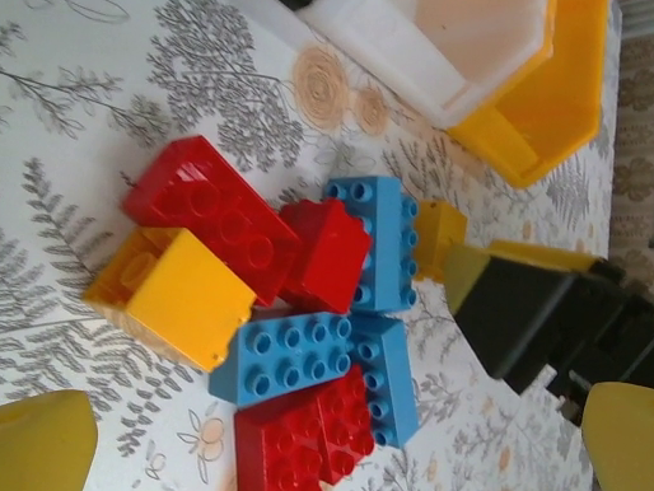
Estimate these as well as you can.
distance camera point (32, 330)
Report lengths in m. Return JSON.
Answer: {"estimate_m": 0.153}
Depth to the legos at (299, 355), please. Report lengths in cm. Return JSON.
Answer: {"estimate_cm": 21.3}
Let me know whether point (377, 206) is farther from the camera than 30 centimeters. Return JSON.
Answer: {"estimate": false}
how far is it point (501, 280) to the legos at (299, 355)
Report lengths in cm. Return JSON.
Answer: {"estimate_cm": 9.8}
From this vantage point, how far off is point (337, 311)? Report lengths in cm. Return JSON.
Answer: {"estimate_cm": 21.4}
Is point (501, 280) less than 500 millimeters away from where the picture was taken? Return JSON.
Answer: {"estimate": true}
